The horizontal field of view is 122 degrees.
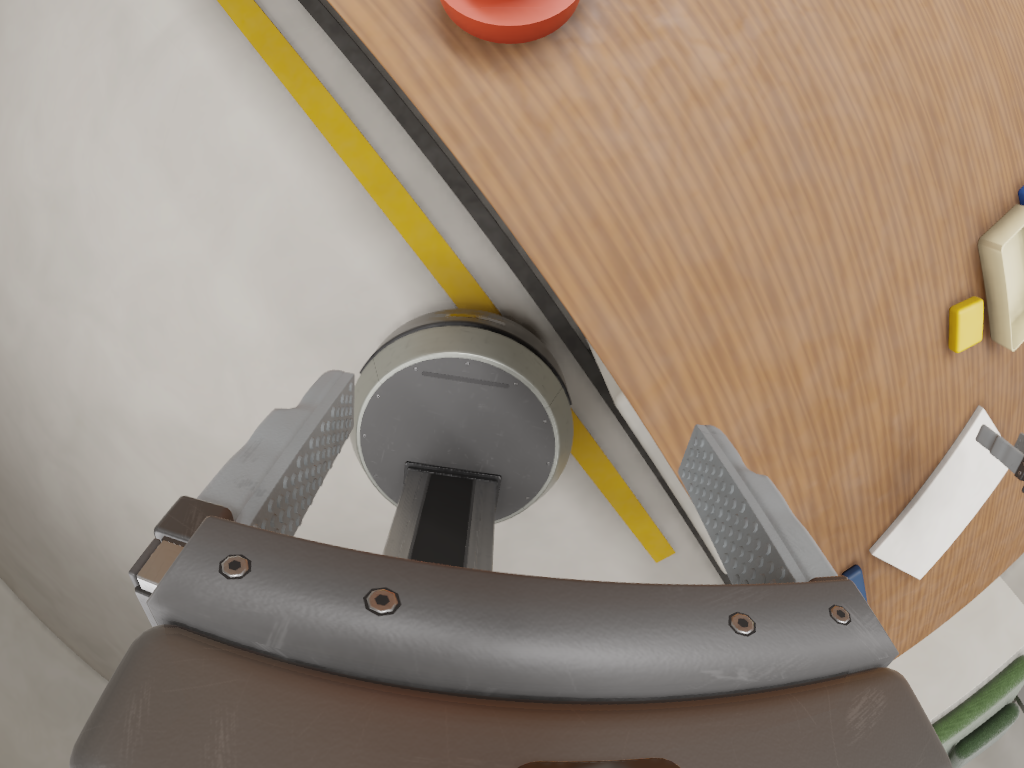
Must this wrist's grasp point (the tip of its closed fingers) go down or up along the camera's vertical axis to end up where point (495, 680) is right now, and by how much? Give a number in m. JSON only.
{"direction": "down", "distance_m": 0.020}

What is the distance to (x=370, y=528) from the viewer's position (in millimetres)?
1520

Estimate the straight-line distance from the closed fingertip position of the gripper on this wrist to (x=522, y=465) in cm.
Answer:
97.4

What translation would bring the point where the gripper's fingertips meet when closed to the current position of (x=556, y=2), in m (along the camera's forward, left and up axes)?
(0.119, -0.028, 0.291)

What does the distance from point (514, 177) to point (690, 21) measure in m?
0.216

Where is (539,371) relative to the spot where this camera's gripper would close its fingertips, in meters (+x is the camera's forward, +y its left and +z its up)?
(0.904, -0.056, 0.041)

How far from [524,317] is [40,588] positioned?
3.692 metres

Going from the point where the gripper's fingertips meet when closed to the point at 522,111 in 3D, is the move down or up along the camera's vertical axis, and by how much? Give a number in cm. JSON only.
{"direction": "up", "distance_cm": 23.7}

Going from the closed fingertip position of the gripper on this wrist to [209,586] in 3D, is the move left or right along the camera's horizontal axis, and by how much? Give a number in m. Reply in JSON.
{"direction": "left", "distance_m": 0.043}

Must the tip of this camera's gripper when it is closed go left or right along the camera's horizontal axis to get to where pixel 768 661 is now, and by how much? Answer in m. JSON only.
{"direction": "right", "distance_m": 0.031}

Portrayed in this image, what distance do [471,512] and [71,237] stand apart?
5.256 ft

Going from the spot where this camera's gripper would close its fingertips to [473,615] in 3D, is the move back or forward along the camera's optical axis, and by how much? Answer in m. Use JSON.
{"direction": "back", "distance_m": 0.097}

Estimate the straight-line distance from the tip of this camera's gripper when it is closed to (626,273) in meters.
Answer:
0.294

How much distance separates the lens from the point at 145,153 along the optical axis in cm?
100.2

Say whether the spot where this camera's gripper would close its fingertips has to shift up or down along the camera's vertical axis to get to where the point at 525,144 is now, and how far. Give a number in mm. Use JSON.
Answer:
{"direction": "up", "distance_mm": 211}

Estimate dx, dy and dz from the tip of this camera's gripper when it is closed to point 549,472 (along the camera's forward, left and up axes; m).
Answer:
(0.966, -0.084, -0.195)

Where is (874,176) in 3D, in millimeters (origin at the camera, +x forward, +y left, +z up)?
(357, -367, 210)

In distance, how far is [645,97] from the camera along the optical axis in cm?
34.3

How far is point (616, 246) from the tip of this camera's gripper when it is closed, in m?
0.291

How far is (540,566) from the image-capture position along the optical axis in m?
1.587
